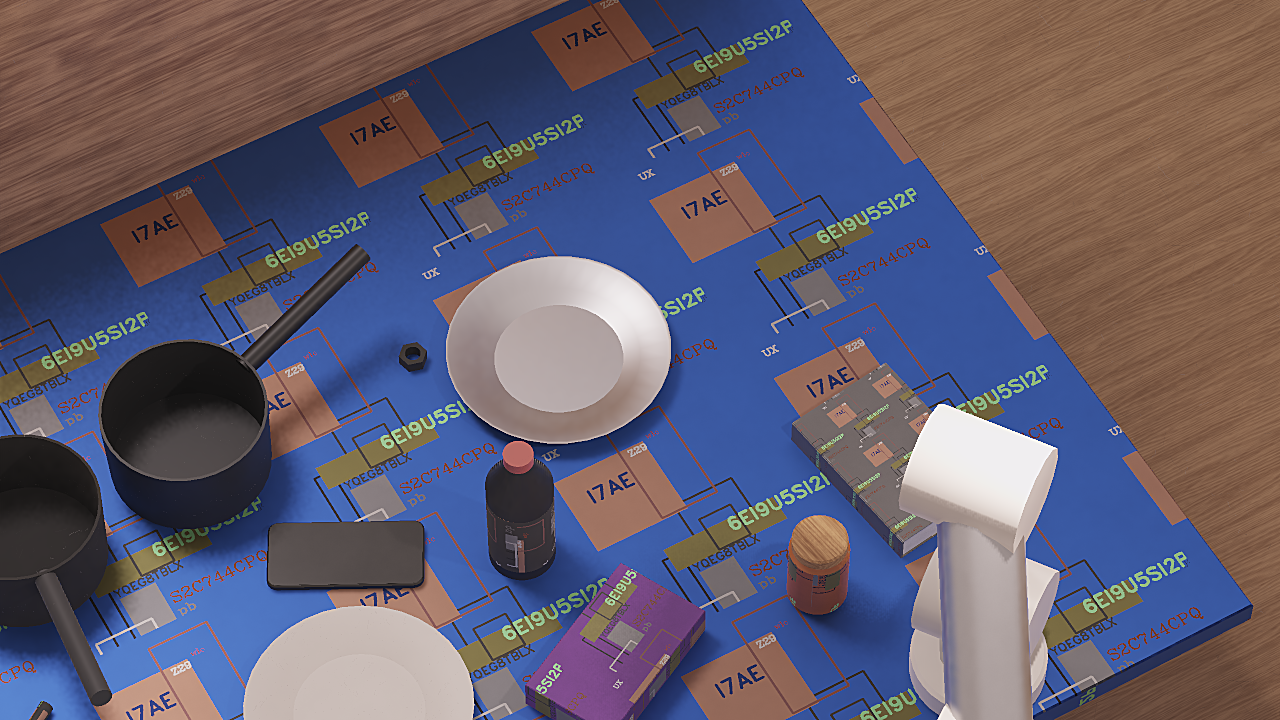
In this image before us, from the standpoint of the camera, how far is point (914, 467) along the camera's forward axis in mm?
4075

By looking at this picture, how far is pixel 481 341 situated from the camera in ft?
15.485

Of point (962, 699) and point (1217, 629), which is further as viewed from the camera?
point (1217, 629)

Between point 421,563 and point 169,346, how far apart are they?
1.116 ft

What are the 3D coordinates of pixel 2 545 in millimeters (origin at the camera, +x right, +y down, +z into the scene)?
(-641, 186, 4590)

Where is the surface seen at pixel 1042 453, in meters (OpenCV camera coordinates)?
(0.359, 0.083, 4.072)

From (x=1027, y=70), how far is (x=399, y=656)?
61.88 inches

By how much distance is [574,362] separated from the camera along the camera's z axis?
471.2 centimetres

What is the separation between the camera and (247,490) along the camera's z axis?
4595mm

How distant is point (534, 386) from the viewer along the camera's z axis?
4.695 meters

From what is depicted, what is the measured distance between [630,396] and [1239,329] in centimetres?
112.5

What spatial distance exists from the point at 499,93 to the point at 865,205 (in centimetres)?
41.7

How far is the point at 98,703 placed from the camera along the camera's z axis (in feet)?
14.330

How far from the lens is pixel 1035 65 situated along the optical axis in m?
5.749

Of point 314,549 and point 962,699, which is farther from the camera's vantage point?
point 314,549

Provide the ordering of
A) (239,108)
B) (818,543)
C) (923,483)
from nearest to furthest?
1. (923,483)
2. (818,543)
3. (239,108)

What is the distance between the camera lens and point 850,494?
460.7cm
